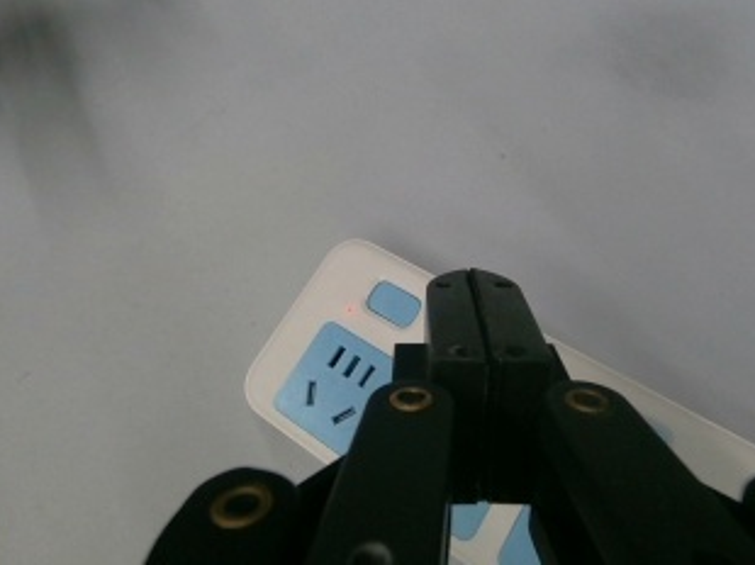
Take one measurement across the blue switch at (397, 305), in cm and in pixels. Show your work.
Physical size ≈ 1.8 cm
Edges: (371, 291), (415, 316)
Size in the image = √((415 − 371)² + (316 − 291)²) = 51 px
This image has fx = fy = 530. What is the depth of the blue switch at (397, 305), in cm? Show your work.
Distance = focal length × physical size ÷ size in the image = 530 × 1.8 ÷ 51 = 18.7 cm
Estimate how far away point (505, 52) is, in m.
0.248
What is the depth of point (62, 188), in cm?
27.3
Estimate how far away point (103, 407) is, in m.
0.221
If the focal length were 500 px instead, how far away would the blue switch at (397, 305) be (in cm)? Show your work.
Distance = focal length × physical size ÷ size in the image = 500 × 1.8 ÷ 51 = 17.6 cm
